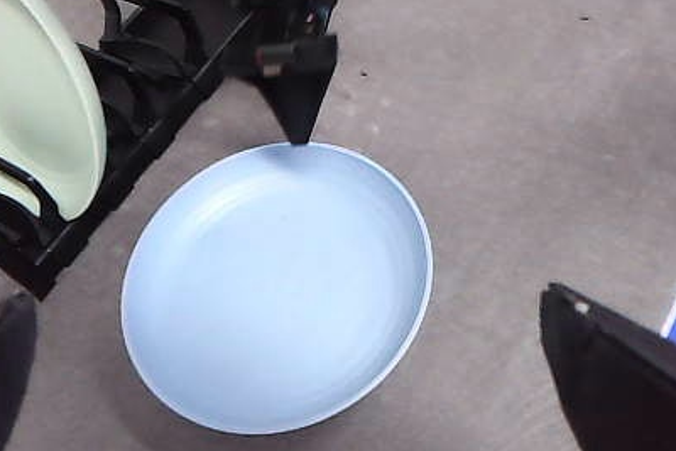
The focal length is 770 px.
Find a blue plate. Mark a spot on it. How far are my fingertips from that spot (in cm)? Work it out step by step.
Where the fingertips would meet: pixel (289, 313), depth ~ 13.3 cm
Blue plate: pixel (279, 279), depth ~ 50.1 cm
Forward = object depth - fingertip depth = 50.1 - 13.3 = 36.8 cm
Right of the fingertips ~ -0.7 cm
Down from the fingertips ~ 5.3 cm
Distance = sqrt(forward**2 + right**2 + down**2) = sqrt(36.8**2 + (-0.7)**2 + 5.3**2) = 37.2 cm
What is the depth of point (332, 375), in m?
0.45
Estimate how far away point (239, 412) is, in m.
0.45
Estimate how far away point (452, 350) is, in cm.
44.7
